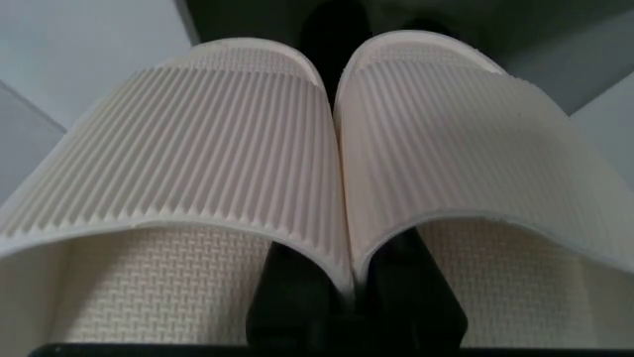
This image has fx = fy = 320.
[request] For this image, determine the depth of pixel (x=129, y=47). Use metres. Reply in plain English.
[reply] The camera sees pixel (x=129, y=47) at a depth of 0.259 metres.
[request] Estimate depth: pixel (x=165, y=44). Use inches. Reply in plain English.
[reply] From the lens, pixel (x=165, y=44) is about 9.7 inches away.
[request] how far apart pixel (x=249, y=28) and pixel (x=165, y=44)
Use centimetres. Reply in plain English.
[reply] The straight-line distance between pixel (x=249, y=28) and pixel (x=165, y=44) is 7.8 centimetres.
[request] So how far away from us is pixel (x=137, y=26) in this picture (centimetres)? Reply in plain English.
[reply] The camera is separated from pixel (x=137, y=26) by 23.5 centimetres.
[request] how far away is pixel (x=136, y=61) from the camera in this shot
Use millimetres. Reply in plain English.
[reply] In this image, the depth of pixel (x=136, y=61) is roughly 275 millimetres.
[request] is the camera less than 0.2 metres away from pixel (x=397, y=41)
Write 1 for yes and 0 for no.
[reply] 1
